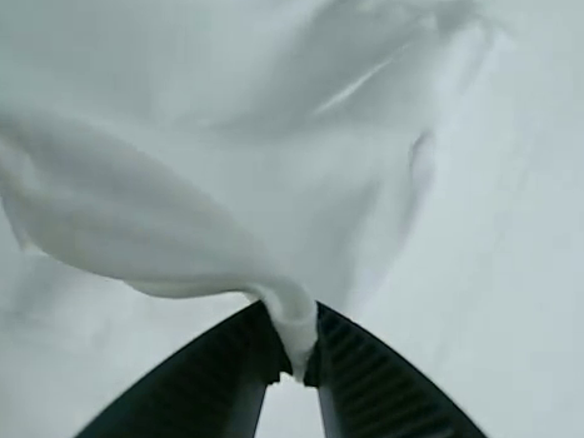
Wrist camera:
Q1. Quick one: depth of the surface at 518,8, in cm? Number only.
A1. 23.1

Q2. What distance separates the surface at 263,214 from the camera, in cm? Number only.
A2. 21.1

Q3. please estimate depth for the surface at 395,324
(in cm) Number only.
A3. 23.0

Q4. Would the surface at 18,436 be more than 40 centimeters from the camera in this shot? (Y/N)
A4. N

